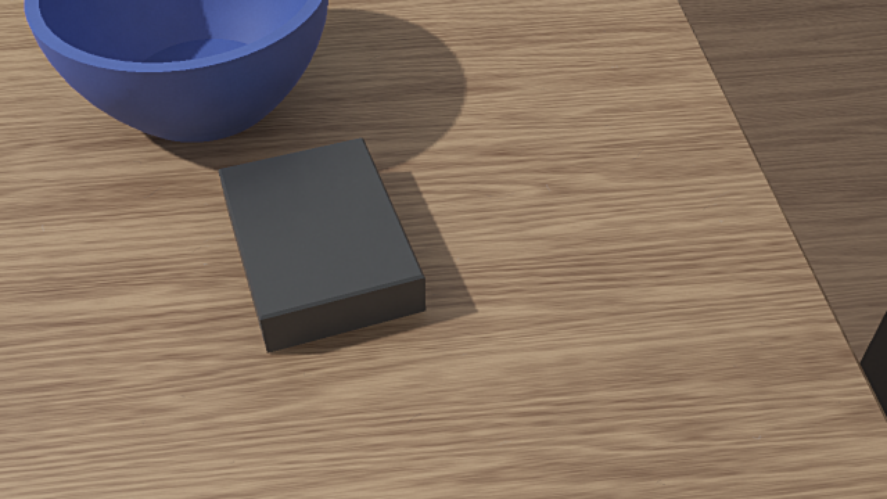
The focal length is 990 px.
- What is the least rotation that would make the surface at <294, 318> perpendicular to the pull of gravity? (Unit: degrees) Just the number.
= 89
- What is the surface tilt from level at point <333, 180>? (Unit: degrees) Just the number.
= 0
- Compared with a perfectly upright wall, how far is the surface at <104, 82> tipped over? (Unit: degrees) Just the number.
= 8
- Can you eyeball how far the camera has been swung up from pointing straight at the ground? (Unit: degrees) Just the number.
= 43
